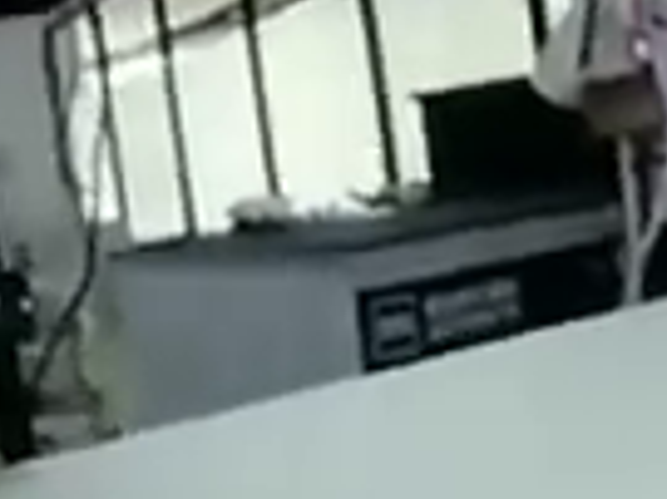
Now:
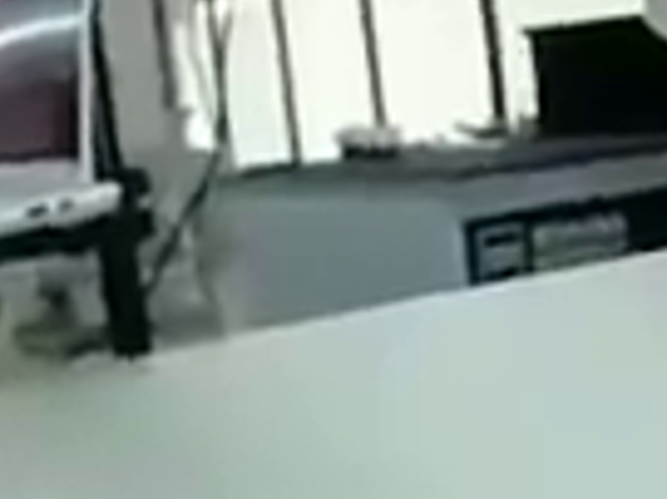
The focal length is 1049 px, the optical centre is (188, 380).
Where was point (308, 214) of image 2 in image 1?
[203, 289]
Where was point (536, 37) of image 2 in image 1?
[425, 100]
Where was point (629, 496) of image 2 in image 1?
out of view
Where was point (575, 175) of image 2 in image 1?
[467, 241]
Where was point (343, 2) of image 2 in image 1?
[234, 69]
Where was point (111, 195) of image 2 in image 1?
out of view
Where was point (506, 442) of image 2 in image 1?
out of view
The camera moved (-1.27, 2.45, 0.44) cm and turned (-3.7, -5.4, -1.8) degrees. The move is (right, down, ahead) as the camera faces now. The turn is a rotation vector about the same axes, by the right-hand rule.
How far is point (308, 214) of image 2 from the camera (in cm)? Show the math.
Match in image 1: (203, 289)
Lens distortion: small
Without the rotation = (203, 289) rotated by (3.7, 5.4, 1.8) degrees = (307, 222)
Shift in y = 222 - 214 = 8 px, too small to triangulate
Depth ≈ 294.9 cm
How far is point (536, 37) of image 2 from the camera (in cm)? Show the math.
Match in image 1: (425, 100)
Lens distortion: too large to triangulate
Depth ≈ 413.3 cm
